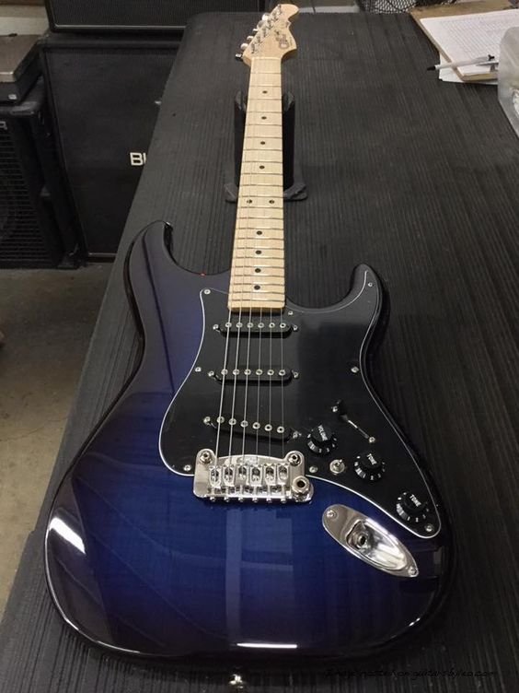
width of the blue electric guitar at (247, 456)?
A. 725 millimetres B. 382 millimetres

B.

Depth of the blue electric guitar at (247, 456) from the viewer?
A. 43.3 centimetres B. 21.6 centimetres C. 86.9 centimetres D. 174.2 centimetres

C.

